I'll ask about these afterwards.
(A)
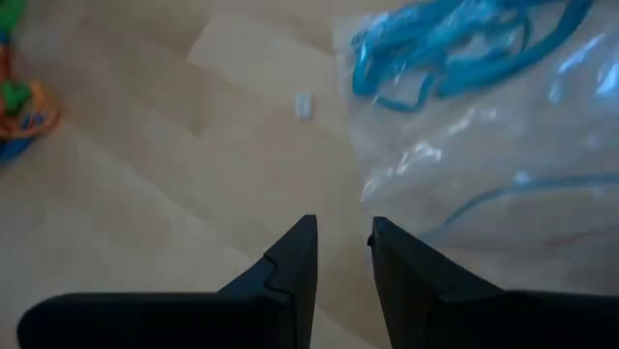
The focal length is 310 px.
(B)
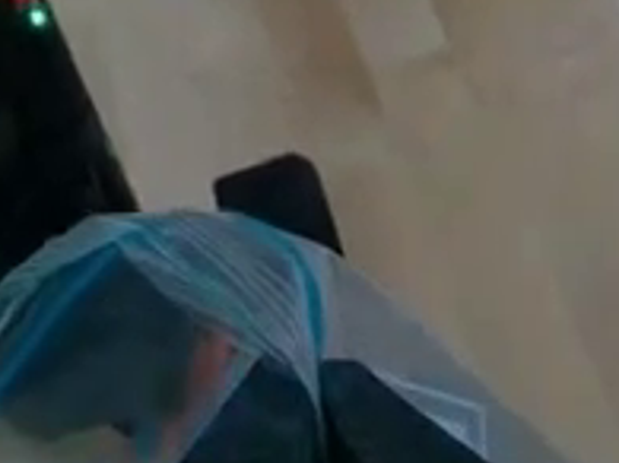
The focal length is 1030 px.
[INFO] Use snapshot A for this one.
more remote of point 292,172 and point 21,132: Point 21,132.
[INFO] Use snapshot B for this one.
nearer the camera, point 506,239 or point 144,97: Point 506,239.
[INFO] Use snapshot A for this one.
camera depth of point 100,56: 23.9 cm.
